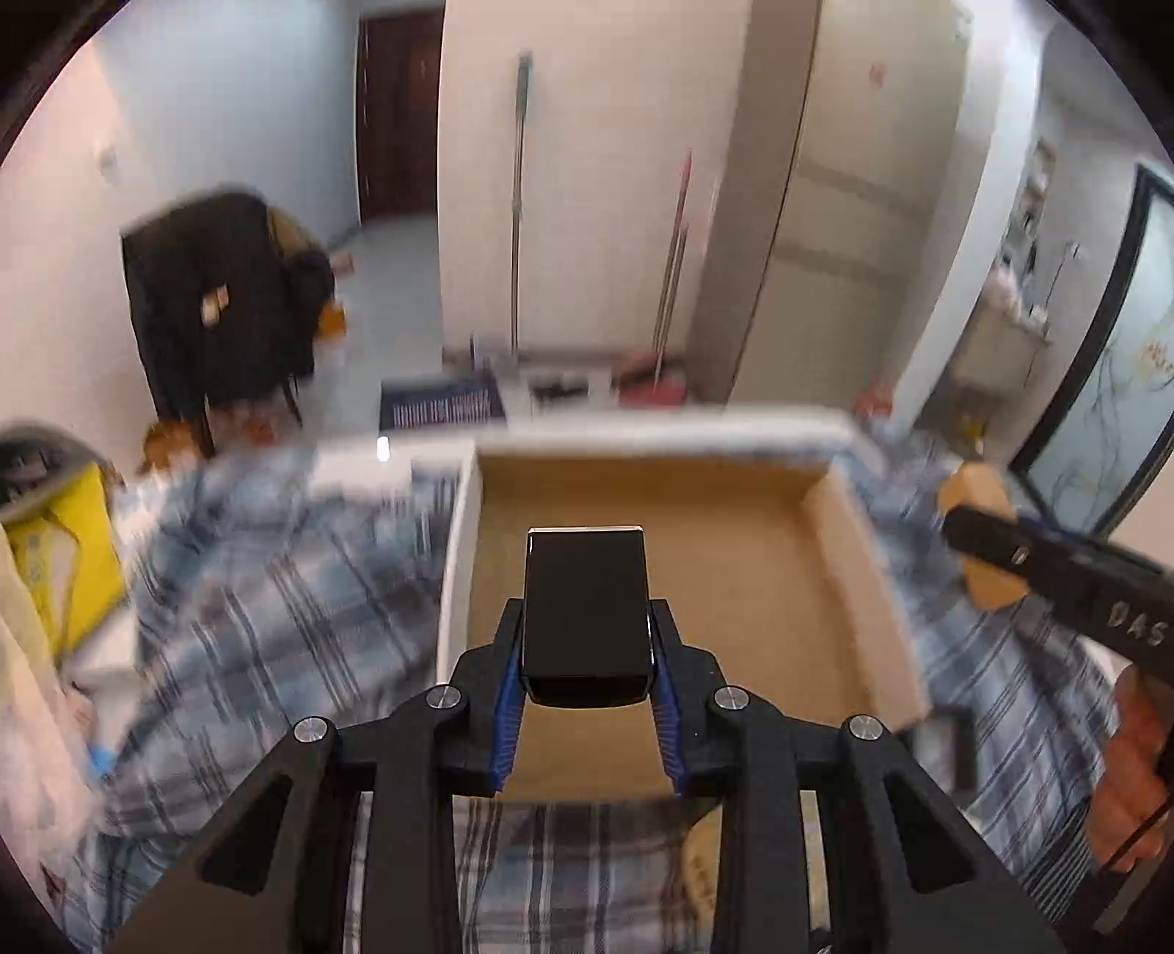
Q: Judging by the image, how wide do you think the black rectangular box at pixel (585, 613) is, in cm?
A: 3.0 centimeters
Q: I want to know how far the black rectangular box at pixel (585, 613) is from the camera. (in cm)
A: 10.2 centimeters
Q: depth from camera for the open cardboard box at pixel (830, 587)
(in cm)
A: 26.2 centimeters
